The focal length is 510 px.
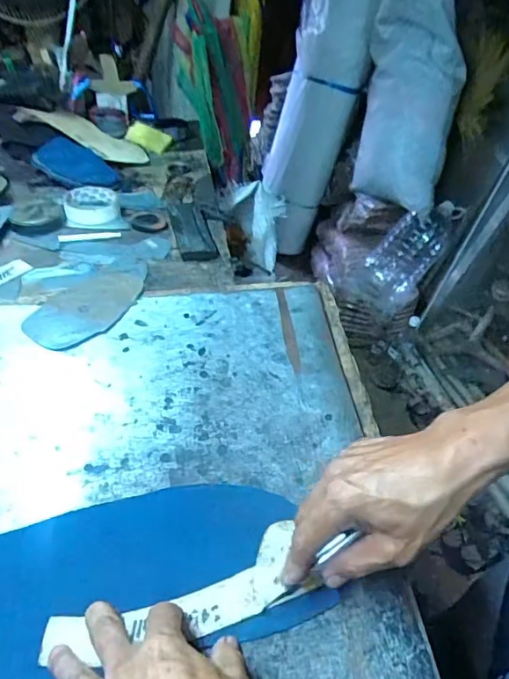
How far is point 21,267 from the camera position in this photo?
0.695 m

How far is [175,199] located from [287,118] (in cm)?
149.5

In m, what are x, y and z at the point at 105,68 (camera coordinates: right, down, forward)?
(-0.322, -0.586, 1.132)

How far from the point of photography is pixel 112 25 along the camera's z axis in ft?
4.929

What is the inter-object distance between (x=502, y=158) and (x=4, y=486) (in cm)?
185.4

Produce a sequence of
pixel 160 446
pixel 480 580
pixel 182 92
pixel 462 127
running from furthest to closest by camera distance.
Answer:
pixel 462 127 > pixel 182 92 > pixel 480 580 > pixel 160 446

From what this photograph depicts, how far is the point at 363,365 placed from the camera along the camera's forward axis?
6.221ft

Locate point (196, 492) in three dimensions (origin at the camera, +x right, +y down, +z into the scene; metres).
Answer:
(-0.050, 0.132, 0.438)

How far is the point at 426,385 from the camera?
180.7 centimetres

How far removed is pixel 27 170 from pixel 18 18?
38.8 cm

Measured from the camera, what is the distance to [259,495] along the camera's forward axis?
0.437m

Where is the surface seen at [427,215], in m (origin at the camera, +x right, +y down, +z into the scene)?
(0.610, -0.434, 1.805)

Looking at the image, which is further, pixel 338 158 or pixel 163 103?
pixel 338 158

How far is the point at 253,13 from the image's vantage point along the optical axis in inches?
49.15

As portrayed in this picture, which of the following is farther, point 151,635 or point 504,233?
point 504,233

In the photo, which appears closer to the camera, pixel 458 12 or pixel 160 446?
pixel 160 446

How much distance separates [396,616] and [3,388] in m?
0.418

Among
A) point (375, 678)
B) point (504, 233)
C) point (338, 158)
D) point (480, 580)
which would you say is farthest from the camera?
point (338, 158)

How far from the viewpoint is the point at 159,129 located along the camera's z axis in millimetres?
1116

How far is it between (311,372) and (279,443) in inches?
3.79

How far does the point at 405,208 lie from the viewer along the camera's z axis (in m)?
2.011

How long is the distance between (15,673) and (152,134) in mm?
1005

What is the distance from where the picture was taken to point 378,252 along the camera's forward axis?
1800 mm
